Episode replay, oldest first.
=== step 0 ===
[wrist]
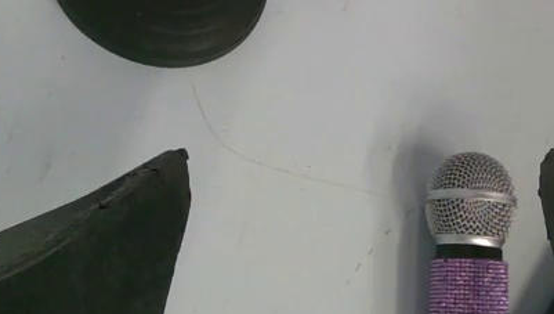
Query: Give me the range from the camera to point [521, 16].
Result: 410 mm
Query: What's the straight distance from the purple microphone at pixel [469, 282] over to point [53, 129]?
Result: 209 mm
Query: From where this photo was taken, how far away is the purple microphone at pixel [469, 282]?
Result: 297 mm
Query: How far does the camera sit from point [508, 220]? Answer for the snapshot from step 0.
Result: 306 mm
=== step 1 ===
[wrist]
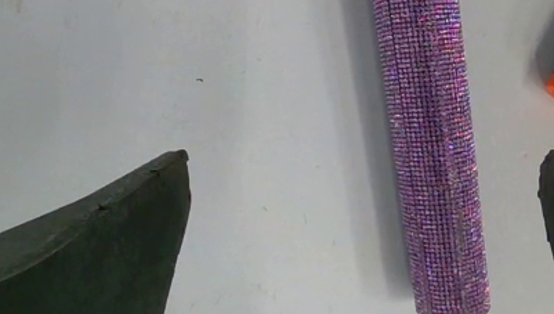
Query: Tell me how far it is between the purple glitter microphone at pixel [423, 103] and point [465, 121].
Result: 23 mm
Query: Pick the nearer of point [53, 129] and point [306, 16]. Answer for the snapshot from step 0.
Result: Point [53, 129]
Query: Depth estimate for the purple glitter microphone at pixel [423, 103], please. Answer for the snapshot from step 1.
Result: 259 mm
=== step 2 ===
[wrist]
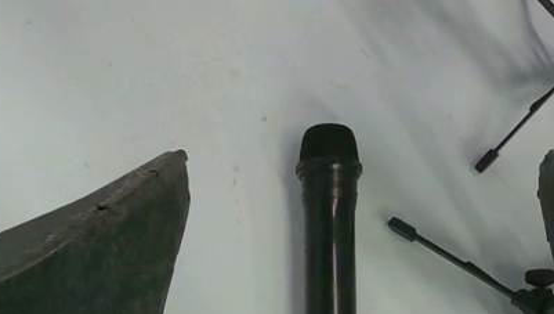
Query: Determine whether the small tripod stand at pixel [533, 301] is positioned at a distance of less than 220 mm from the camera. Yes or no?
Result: No
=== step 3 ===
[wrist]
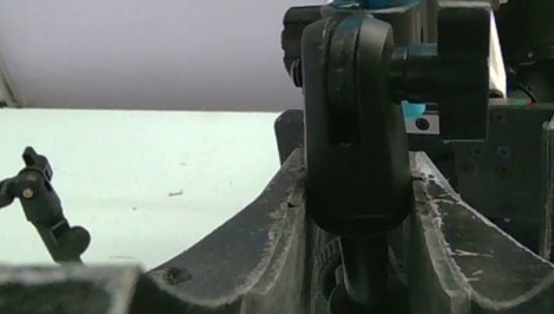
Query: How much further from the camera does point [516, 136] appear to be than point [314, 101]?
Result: 101 mm
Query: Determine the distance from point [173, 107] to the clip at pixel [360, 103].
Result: 813 mm
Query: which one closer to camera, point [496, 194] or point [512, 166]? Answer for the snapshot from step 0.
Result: Point [496, 194]
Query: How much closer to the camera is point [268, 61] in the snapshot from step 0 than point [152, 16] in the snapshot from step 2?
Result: 225 mm
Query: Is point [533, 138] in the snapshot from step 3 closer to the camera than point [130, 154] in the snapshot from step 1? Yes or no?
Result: Yes
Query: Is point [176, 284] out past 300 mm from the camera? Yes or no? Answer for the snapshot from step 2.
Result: Yes
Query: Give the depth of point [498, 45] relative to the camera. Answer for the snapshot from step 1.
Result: 295 mm
